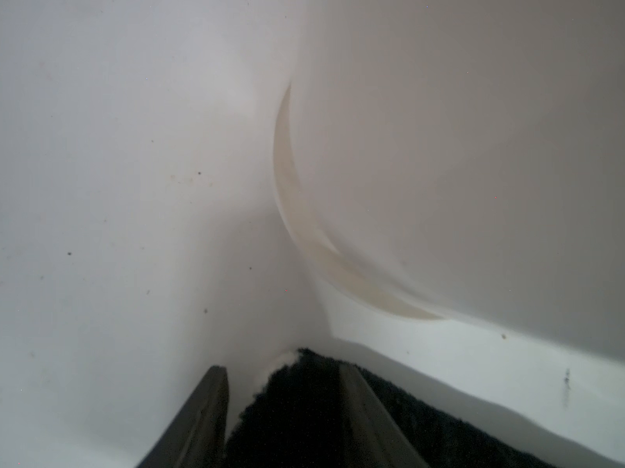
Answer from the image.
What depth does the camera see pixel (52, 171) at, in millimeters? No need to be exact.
95 mm.

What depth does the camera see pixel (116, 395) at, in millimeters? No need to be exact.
88 mm.

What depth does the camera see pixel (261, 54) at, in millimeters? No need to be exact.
121 mm.

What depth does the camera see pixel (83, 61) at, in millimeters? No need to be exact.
104 mm.

